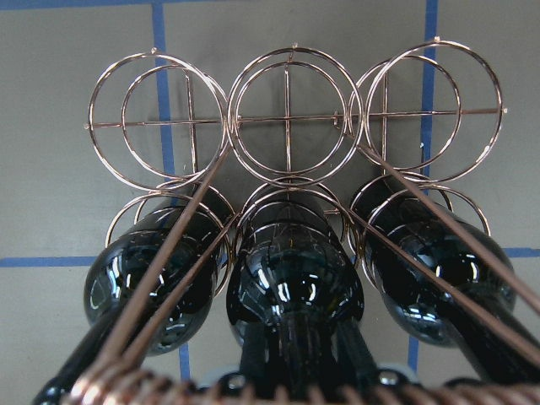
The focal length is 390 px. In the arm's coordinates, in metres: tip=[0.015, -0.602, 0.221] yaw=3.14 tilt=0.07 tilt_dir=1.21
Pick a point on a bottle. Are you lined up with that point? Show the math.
Bottle: at (424, 311)
Where the gripper would land: (290, 226)
Offset right in the picture ≈ 0.068 m
Offset up in the picture ≈ -0.009 m
Picture right, in the arm's axes = (cos(yaw), sin(yaw)) = (cos(3.14), sin(3.14)) = (-1.000, 0.002)
Picture up, in the arm's axes = (-sin(yaw), cos(yaw)) = (-0.002, -1.000)
Move = offset right * picture right + offset up * picture up = 0.068 * (-1.000, 0.002) + (-0.009) * (-0.002, -1.000) = (-0.068, 0.009) m
Goal = tip + move = (0.015, -0.602) + (-0.068, 0.009) = (-0.053, -0.593) m
Length of the move = sqrt((-0.068)^2 + 0.009^2) = 0.069 m
Lined up (within 0.02 m)? 0.069 >= 0.02, so no
